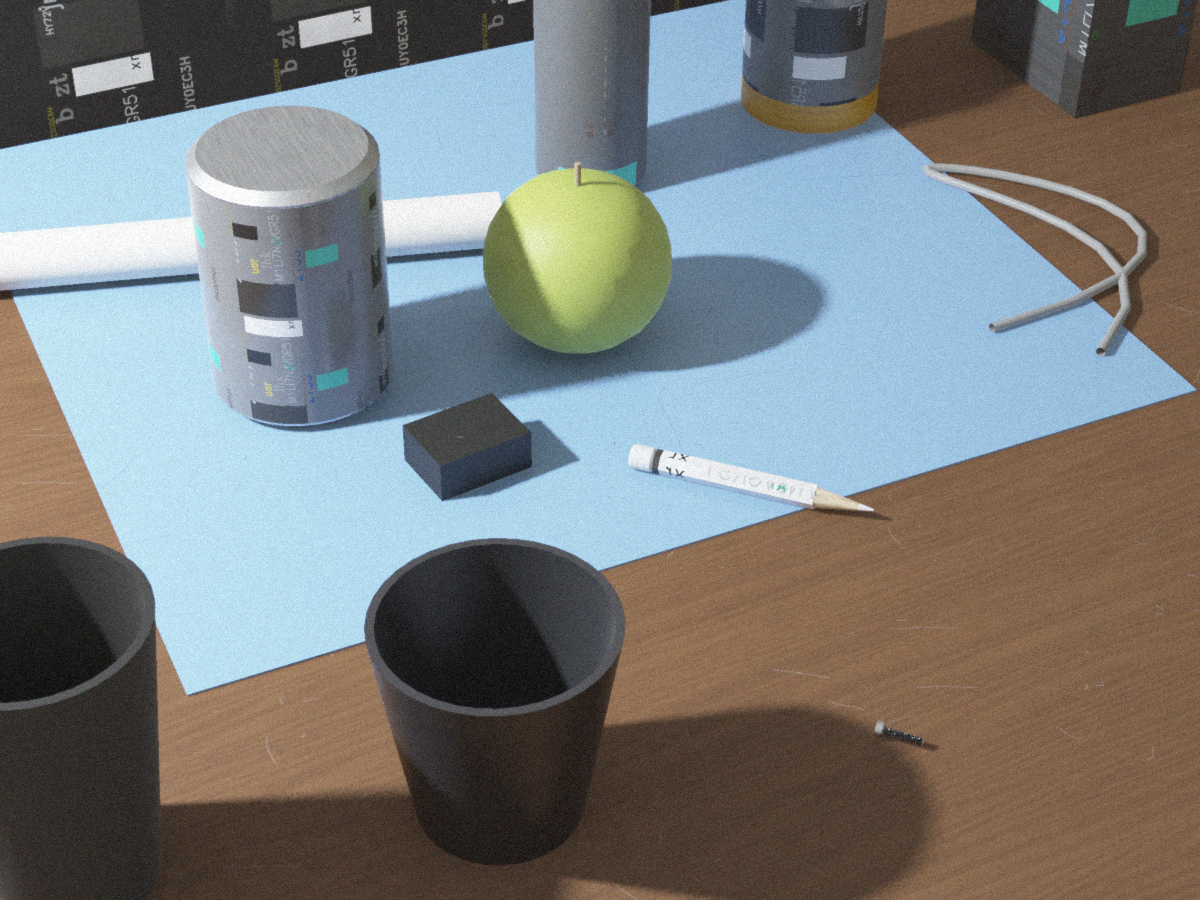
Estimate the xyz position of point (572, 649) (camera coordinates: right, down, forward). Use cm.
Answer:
(-0.9, 6.4, 67.1)

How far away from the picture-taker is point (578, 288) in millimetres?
835

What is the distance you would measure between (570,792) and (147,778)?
5.09 inches

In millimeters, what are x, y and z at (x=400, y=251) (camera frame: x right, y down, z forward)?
(-89, -88, 929)

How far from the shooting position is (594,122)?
951 mm

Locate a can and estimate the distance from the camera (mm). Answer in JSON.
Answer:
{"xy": [292, 264], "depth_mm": 787}

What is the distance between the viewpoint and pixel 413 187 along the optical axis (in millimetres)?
987

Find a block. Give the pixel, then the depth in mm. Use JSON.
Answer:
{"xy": [467, 446], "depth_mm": 802}

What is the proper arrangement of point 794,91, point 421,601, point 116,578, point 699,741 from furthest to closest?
1. point 794,91
2. point 699,741
3. point 421,601
4. point 116,578

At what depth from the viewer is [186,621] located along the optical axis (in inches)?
29.47

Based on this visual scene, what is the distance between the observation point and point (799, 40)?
1.002 metres

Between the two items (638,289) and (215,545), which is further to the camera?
(638,289)

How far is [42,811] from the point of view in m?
0.596

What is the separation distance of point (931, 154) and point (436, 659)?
1.497 feet

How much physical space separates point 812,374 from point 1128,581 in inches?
6.56

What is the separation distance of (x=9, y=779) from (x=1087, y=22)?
2.175 feet

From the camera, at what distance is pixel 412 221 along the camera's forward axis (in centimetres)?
92.3

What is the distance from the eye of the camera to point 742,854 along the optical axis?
666 mm

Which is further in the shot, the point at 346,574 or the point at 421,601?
the point at 346,574
